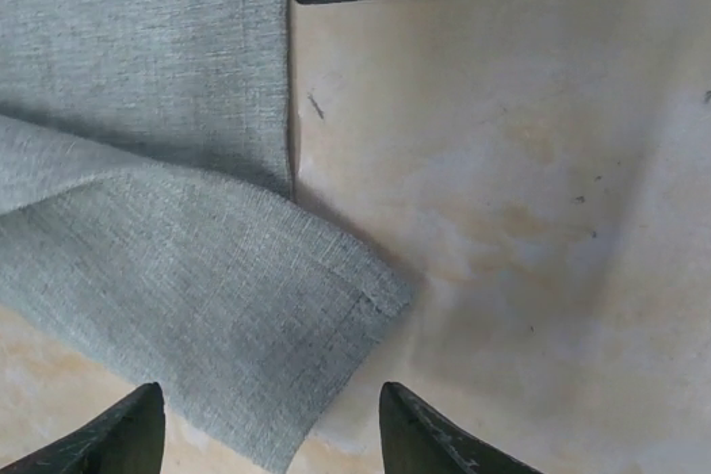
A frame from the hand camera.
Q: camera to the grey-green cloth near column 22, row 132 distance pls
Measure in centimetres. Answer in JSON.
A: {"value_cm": 19.0}
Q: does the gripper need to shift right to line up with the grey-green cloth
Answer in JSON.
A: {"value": false}
